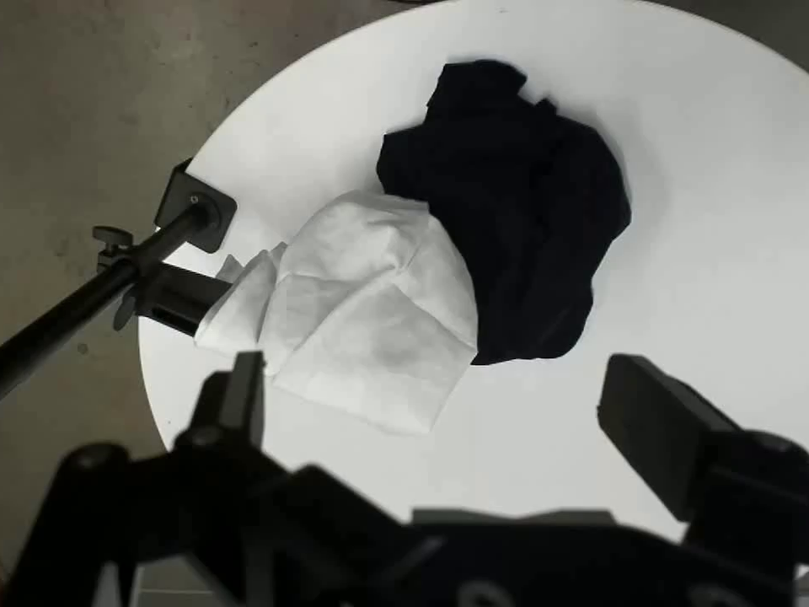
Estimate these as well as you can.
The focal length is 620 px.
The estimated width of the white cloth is twenty-one centimetres.
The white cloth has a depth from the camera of fifty-three centimetres.
